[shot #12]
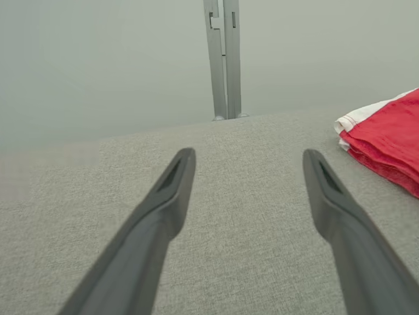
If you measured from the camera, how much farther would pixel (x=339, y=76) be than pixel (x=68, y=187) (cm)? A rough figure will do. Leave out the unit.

42

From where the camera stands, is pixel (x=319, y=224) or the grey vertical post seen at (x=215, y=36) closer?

pixel (x=319, y=224)

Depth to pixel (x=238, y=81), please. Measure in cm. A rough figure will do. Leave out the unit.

70

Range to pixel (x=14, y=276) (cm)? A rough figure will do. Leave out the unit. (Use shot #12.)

22

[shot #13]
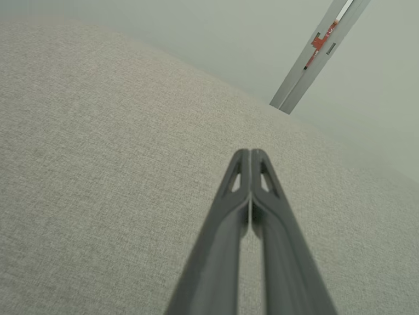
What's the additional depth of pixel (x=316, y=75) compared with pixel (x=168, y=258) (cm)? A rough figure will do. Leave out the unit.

54

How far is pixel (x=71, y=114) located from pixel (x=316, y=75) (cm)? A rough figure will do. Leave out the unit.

69

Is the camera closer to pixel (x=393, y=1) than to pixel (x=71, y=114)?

no

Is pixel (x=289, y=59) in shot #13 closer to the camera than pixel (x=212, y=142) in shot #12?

no

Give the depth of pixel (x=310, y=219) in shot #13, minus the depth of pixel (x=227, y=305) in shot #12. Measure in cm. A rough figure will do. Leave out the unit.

11

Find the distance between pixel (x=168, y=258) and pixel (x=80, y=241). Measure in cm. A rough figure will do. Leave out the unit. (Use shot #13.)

6

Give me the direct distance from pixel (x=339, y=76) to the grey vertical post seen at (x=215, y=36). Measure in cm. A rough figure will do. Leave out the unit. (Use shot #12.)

38

